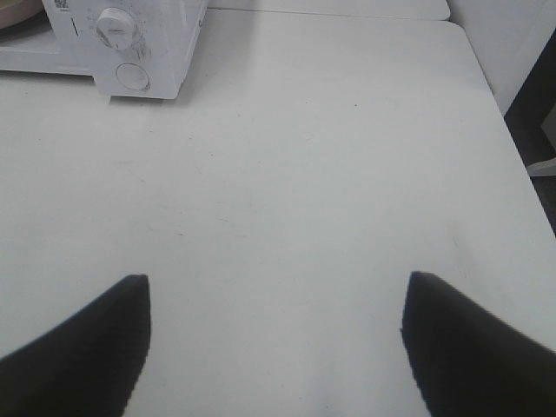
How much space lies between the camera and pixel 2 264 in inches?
15.30

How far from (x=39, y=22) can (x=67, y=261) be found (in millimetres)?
331

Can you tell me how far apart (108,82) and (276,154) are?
8.27 inches

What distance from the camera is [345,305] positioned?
37.3cm

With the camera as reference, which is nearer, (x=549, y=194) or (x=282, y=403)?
(x=282, y=403)

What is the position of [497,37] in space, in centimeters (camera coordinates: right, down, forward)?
(29.4, -20.7, 58.8)

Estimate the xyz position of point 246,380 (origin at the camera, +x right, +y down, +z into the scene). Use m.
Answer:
(-0.024, 0.143, 0.332)

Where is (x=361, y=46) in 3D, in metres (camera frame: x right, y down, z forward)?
(0.122, -0.212, 0.637)

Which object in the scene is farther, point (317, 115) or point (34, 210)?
point (317, 115)

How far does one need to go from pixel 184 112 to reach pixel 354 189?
0.741 feet

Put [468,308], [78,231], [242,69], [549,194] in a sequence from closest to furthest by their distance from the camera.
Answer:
1. [468,308]
2. [78,231]
3. [242,69]
4. [549,194]

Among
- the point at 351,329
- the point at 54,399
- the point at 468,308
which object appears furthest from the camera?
the point at 351,329

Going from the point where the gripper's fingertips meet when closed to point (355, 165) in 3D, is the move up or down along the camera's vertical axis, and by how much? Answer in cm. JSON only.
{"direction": "up", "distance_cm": 6.0}

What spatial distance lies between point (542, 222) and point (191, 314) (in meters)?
0.36

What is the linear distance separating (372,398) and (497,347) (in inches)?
10.95

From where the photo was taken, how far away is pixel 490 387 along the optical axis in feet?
0.26

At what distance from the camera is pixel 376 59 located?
24.33 inches

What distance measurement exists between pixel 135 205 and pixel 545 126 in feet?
5.75

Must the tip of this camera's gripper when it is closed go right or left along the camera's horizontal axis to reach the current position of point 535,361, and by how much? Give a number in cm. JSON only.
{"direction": "right", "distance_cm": 4.4}

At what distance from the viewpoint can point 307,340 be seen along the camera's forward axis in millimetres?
353

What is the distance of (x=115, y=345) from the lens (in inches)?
3.72

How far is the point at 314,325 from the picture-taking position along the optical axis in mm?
360

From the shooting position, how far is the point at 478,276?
0.40 metres

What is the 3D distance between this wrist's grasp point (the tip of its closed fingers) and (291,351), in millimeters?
245

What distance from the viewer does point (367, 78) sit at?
0.59m

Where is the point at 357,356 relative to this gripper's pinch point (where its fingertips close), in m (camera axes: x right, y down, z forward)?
(0.063, 0.099, 0.226)
